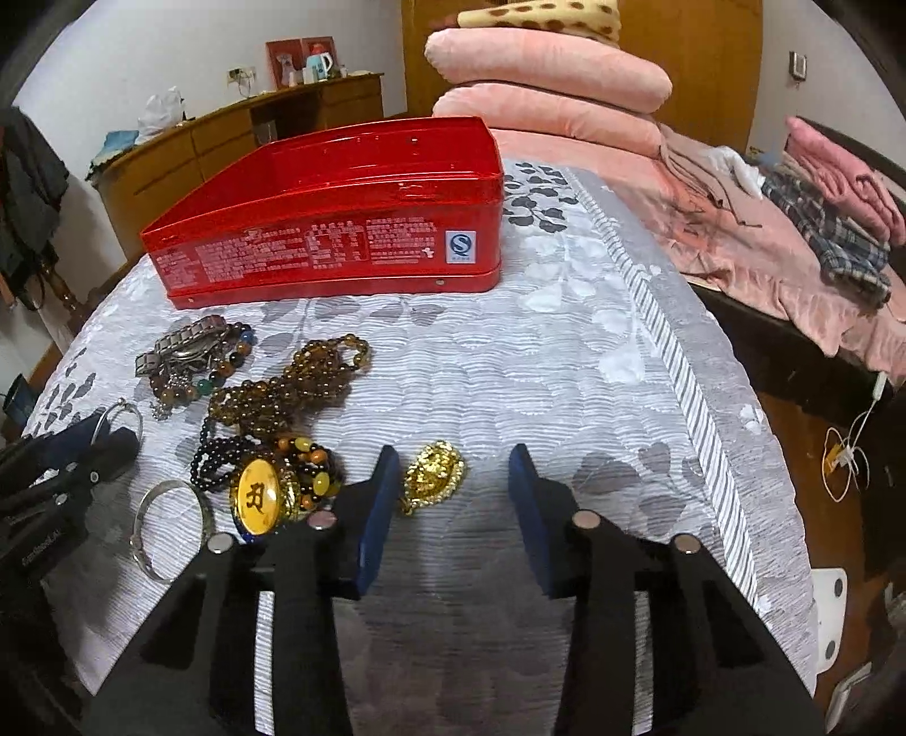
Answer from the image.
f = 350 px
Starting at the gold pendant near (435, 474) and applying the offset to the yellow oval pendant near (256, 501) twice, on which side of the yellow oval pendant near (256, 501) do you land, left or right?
left

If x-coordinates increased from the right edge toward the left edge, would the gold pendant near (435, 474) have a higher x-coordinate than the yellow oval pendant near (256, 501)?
no

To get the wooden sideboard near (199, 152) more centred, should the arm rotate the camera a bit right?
no

